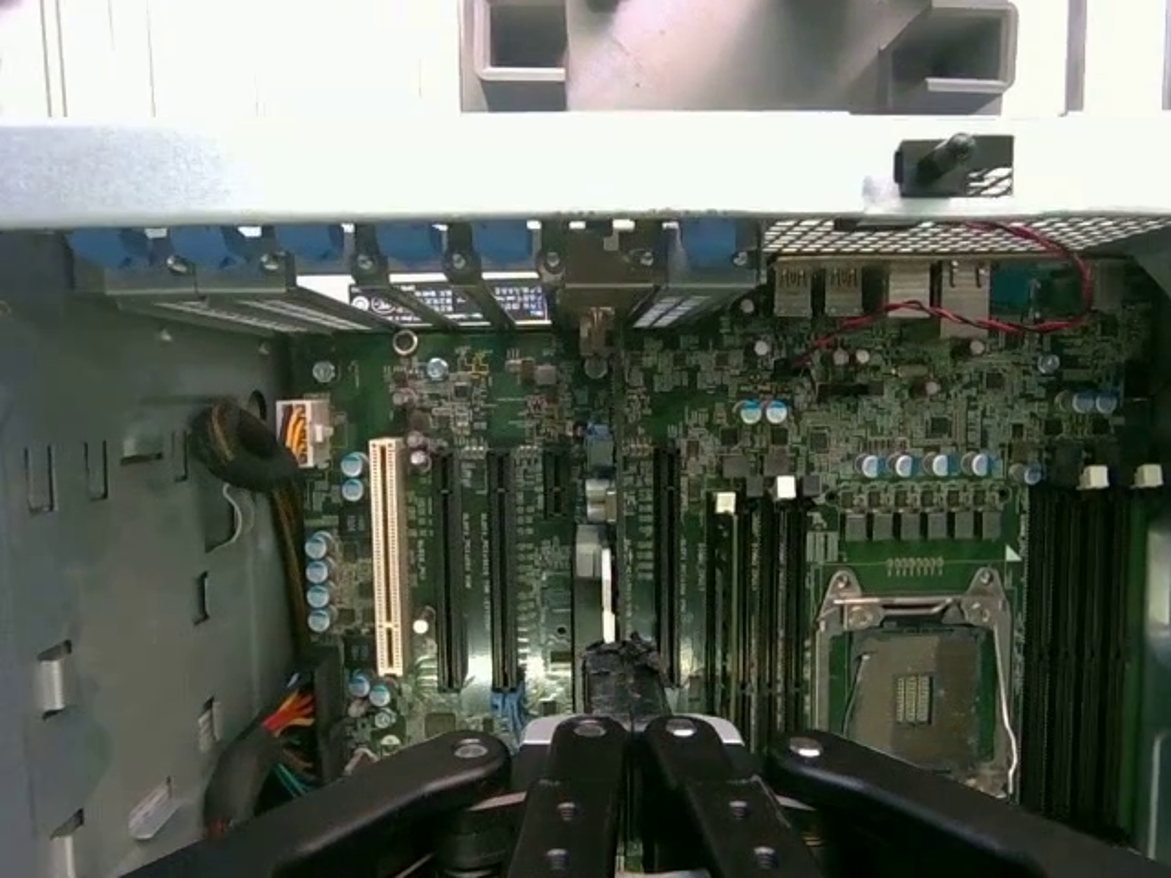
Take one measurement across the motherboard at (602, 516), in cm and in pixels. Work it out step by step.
Actual span: about 31.0 cm
Endpoints: (304, 502), (1122, 543)
Span in pixels = sqrt((1122 - 304)^2 + (543 - 502)^2) = 819 px
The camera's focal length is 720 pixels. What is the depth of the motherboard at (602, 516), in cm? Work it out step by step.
Distance = focal length * actual span / span in pixels = 720 * 31.0 / 819 = 27.3 cm
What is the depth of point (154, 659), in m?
0.19
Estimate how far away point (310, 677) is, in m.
0.25
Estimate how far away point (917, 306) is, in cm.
20.8
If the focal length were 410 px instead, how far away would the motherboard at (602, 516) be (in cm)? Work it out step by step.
Distance = focal length * actual span / span in pixels = 410 * 31.0 / 819 = 15.5 cm
